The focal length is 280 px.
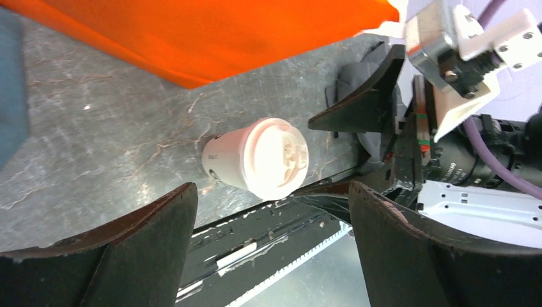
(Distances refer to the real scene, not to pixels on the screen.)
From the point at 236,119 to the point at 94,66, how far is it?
0.595 ft

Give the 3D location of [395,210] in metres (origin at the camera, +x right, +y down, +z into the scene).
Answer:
(0.045, 0.021, 0.102)

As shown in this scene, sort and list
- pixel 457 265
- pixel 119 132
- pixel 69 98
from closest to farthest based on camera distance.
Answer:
pixel 457 265 < pixel 69 98 < pixel 119 132

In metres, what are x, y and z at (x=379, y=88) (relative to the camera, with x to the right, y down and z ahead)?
(0.094, -0.060, 0.250)

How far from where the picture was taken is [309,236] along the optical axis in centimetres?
50.5

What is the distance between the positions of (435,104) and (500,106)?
620 millimetres

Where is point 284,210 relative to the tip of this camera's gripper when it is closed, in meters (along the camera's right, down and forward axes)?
(0.018, 0.075, 0.318)

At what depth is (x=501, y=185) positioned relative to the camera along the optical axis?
0.203 m

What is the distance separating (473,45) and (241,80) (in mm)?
311

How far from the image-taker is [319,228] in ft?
1.728

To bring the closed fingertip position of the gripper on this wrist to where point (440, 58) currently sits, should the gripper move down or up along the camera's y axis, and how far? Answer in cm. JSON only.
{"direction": "up", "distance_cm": 7.2}

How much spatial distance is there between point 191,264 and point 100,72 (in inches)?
9.64

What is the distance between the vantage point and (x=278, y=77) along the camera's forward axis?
45.7cm

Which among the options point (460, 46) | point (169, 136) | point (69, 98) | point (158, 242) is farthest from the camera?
point (169, 136)

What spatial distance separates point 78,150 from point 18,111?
5.5 cm

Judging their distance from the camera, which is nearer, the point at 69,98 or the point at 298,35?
the point at 298,35

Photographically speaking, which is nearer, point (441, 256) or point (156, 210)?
point (441, 256)

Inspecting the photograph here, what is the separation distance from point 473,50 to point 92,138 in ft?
1.045

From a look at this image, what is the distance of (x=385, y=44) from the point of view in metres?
0.682

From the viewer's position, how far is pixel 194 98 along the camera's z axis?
13.94 inches

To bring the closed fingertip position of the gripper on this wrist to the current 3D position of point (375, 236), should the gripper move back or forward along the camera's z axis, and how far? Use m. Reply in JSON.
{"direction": "back", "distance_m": 0.038}

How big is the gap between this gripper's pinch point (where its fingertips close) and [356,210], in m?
0.045

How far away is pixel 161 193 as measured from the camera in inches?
12.78

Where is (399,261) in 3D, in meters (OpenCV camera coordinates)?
(0.041, 0.035, 0.091)

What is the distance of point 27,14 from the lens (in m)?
0.236

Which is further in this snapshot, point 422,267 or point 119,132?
point 119,132

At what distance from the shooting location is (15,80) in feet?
0.754
